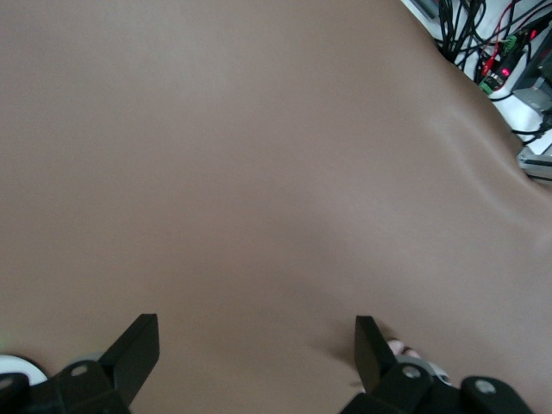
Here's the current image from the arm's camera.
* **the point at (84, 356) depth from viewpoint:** 63.2 centimetres
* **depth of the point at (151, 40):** 51.0 centimetres
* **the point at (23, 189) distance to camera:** 54.7 centimetres
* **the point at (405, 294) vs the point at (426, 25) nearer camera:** the point at (426, 25)
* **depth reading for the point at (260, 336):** 65.6 centimetres
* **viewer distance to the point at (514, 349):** 72.3 centimetres
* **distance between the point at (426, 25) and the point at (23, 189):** 71.8 centimetres
